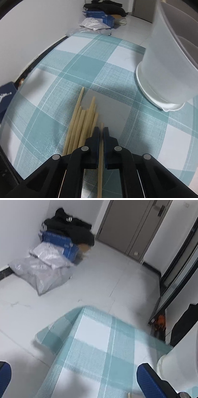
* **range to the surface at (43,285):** 35.2 in
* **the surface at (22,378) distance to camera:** 20.1 in
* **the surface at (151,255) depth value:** 90.6 in
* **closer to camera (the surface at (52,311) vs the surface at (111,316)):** The surface at (111,316)
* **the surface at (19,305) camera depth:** 31.5 in
